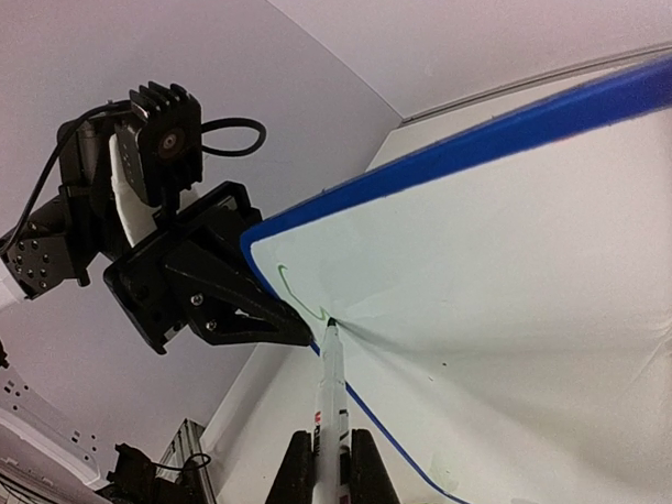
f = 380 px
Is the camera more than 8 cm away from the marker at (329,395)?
Yes.
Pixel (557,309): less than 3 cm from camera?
No.
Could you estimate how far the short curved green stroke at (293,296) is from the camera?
16.1 cm.
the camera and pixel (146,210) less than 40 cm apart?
Yes.
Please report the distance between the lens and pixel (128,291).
17.6 cm.
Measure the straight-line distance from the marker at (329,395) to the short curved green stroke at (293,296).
6.0 cm.
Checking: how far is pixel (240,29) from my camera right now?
61.9 cm.
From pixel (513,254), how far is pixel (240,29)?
73.1 cm.
